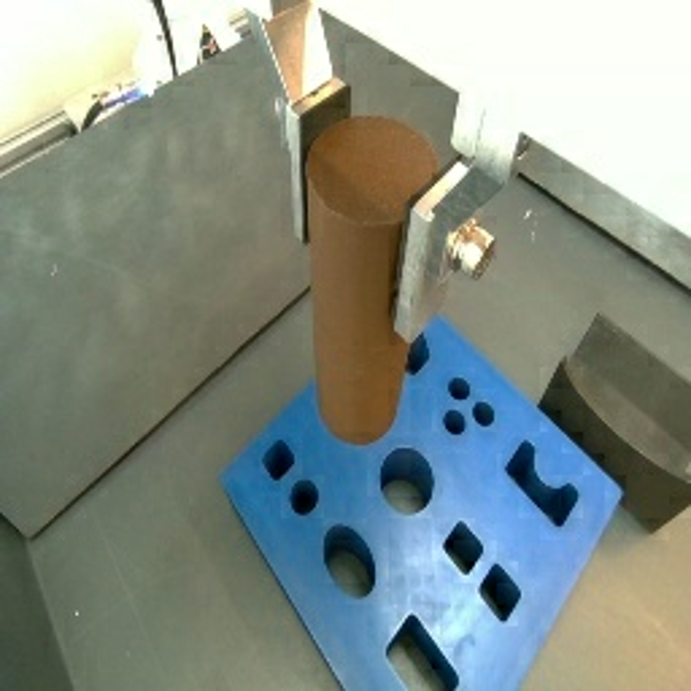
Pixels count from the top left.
Q: Guess how far the brown wooden peg at (357, 284) is from the lens. Report lengths in mm.
A: 126 mm.
Q: Depth ordering question: point (471, 605) in front of point (619, 546) relative to the camera?
A: Yes.
Q: Can you tell how far point (139, 557) is from the camera (mm)?
A: 363 mm.
Q: Pick the farther one: point (422, 184) or point (446, 357).
A: Point (446, 357).
Q: What's the camera depth reading for point (600, 578) (mm)?
A: 342 mm.
Q: Range to point (219, 120) (mm)?
A: 426 mm.
